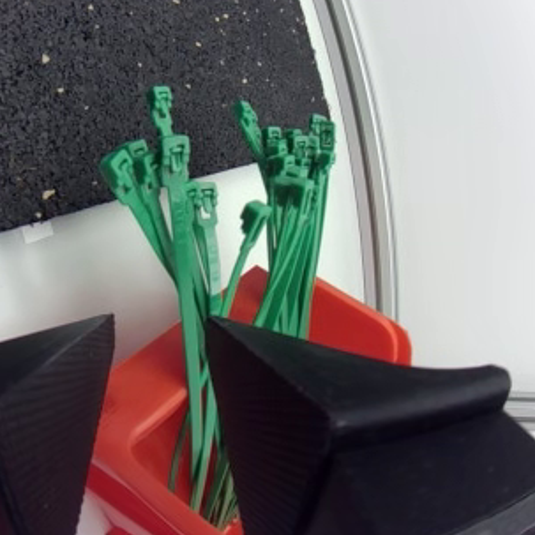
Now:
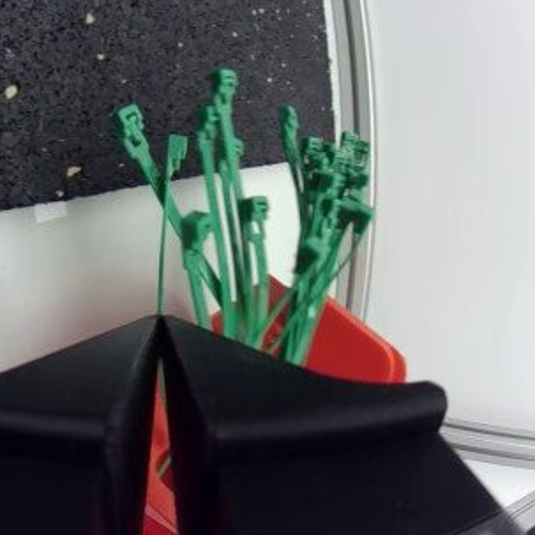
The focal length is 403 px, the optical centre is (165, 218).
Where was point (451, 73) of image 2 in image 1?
[441, 39]
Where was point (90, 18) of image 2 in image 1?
[46, 58]
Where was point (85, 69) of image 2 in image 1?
[47, 104]
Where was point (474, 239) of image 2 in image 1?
[495, 203]
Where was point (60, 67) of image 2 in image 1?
[24, 106]
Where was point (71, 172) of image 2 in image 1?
[46, 195]
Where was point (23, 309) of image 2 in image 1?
[24, 321]
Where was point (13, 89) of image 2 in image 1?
out of view
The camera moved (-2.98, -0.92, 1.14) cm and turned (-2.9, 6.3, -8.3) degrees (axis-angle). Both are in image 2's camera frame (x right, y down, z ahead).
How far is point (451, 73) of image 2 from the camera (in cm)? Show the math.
In image 1: (441, 39)
Lens distortion: too large to triangulate
Estimated depth ≈ 36.9 cm
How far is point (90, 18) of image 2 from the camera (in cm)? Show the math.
In image 1: (46, 58)
Lens distortion: too large to triangulate
Estimated depth ≈ 14.2 cm
